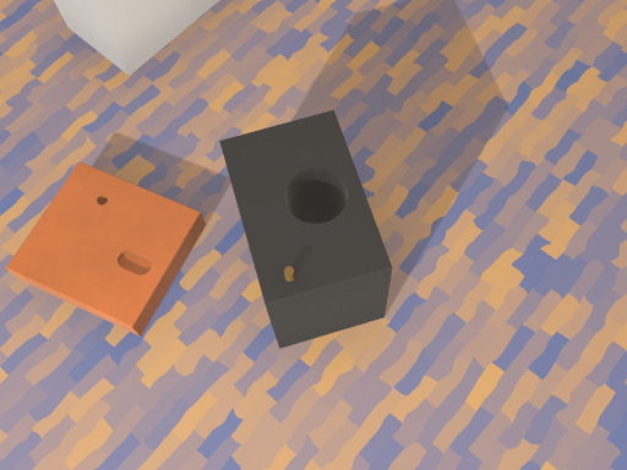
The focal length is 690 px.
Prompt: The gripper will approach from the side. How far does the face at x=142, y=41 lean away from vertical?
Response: 0°

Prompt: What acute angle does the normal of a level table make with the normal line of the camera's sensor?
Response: 25°

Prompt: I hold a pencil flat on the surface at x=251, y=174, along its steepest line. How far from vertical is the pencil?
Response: 90°

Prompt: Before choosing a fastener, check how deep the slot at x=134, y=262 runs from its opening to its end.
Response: 0.003 metres

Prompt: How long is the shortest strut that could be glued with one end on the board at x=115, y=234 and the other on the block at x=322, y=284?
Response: 0.023 metres

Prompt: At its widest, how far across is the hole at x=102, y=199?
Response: 0.007 metres

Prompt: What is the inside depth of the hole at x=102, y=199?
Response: 0.009 metres

